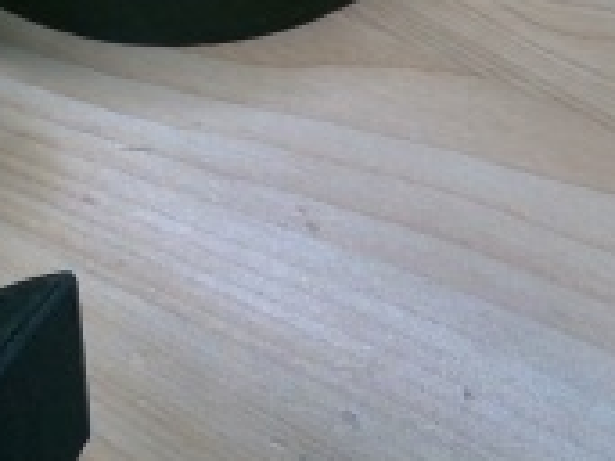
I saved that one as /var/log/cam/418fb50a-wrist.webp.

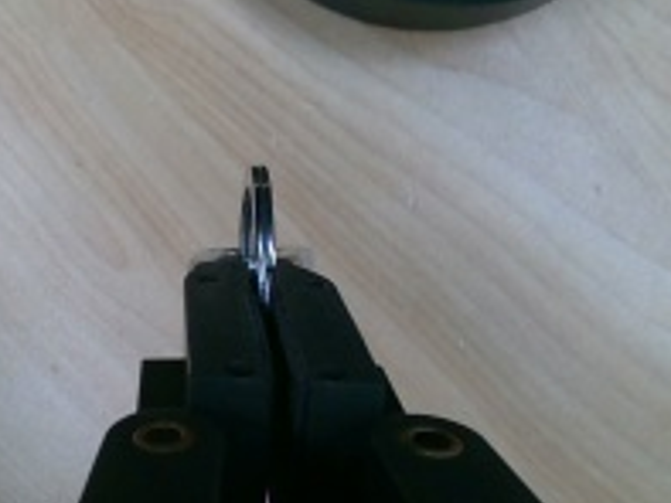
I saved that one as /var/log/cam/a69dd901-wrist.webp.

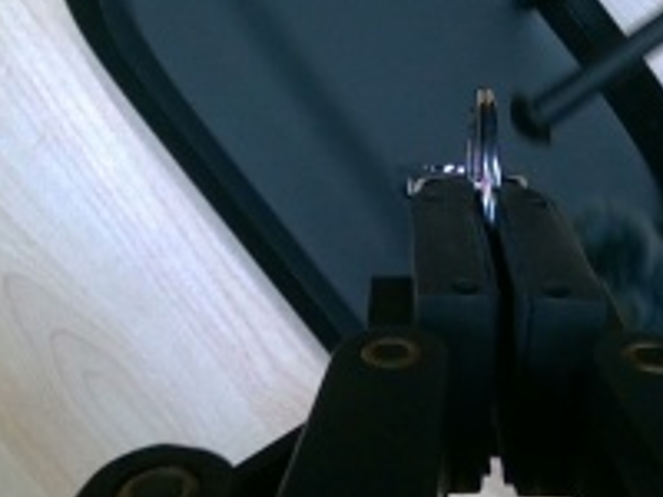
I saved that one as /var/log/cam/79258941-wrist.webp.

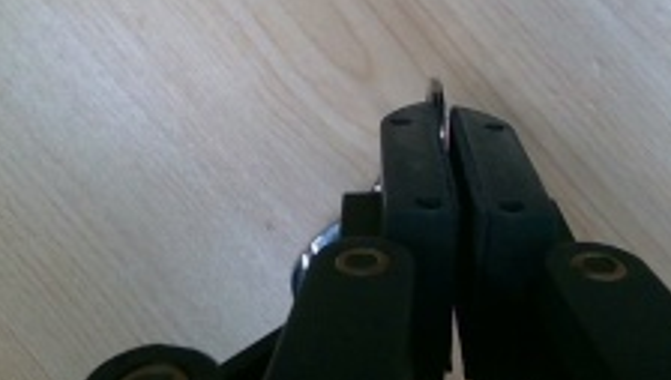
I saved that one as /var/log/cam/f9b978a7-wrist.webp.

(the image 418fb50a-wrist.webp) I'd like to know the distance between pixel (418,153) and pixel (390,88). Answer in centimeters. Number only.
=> 1.9
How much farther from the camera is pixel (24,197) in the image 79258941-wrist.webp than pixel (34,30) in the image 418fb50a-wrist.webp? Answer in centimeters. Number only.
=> 11.8
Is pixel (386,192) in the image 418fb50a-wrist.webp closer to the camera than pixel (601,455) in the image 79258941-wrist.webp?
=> no
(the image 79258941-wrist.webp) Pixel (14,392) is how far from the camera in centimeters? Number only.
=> 31.5
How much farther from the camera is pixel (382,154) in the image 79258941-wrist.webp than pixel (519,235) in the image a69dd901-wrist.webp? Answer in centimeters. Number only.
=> 3.8
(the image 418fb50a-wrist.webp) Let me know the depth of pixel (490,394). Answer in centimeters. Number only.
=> 14.4
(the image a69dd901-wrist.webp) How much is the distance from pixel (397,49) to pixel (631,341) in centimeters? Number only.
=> 11.7
